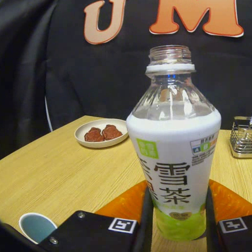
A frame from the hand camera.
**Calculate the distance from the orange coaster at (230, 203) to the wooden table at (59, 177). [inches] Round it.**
16 inches.

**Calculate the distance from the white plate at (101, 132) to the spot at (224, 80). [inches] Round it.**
20 inches.

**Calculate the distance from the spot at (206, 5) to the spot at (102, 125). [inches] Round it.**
27 inches.

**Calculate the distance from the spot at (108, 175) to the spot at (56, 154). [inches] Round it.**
9 inches.

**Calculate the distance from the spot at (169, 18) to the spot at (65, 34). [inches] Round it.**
28 inches.

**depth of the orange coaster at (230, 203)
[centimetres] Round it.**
8 centimetres.

